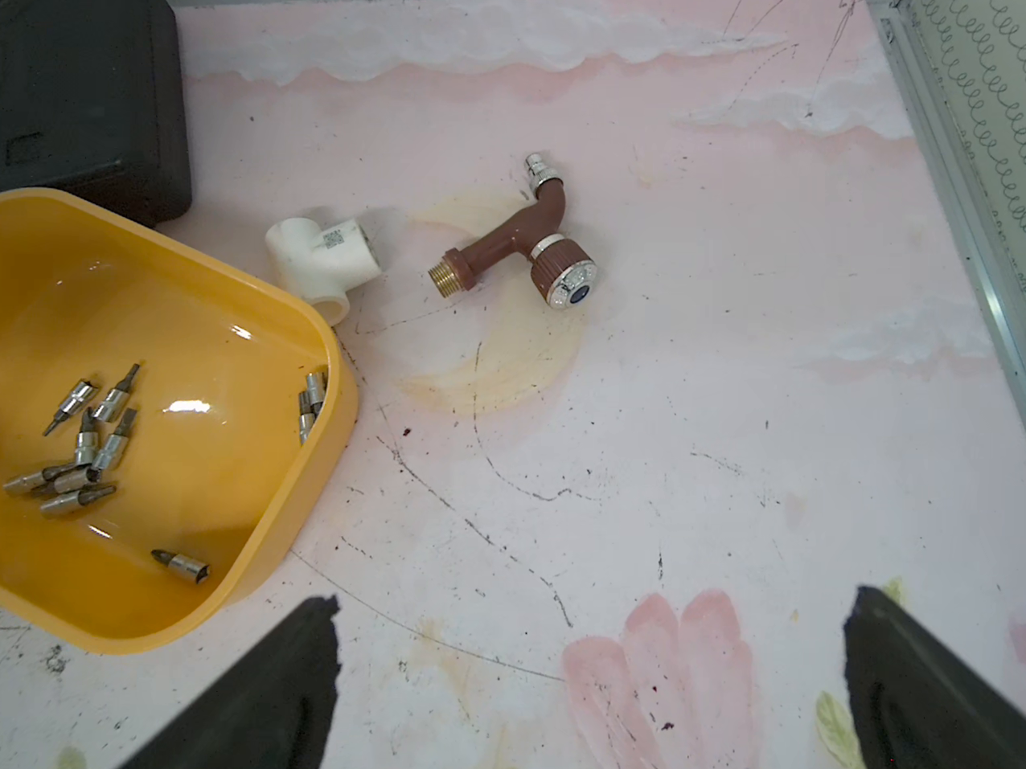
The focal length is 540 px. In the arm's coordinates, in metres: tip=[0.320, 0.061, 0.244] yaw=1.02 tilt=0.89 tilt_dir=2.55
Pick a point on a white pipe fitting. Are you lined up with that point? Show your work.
White pipe fitting: at (328, 265)
Going straight down, the gripper lands at: (569, 590)
Gap right in the image ~ -0.150 m
Gap up in the image ~ 0.165 m
Image right, in the arm's axes = (cos(yaw), sin(yaw)) = (cos(1.02), sin(1.02)) = (0.523, 0.852)
Image up, in the arm's axes = (-sin(yaw), cos(yaw)) = (-0.852, 0.523)
Move = gap right * image right + gap up * image up = -0.150 * (0.523, 0.852) + 0.165 * (-0.852, 0.523) = (-0.219, -0.042) m
Target = tip + move = (0.320, 0.061) + (-0.219, -0.042) = (0.101, 0.019) m
Length of the move = sqrt((-0.219)**2 + (-0.042)**2) = 0.223 m
Lined up (within 0.02 m)? 0.223 >= 0.02, so no
